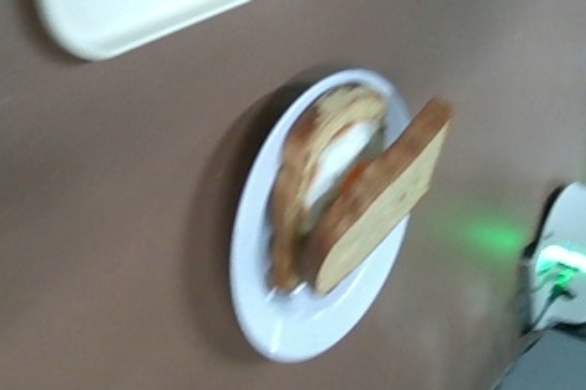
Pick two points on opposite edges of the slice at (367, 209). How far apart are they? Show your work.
Physical span ≈ 14.5 cm
Edge pixels: (304, 277), (449, 123)
Span in pixels = √((449 - 304)² + (277 - 123)²) = 212 px
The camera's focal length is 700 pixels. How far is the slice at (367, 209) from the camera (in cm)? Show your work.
Depth = focal length · physical span / span in pixels = 700 · 14.5 / 212 = 47.9 cm
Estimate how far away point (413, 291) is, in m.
0.727
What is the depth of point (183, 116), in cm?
43.3
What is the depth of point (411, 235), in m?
0.691
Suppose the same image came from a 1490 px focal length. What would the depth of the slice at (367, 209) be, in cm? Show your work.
Depth = focal length · physical span / span in pixels = 1490 · 14.5 / 212 = 101.9 cm
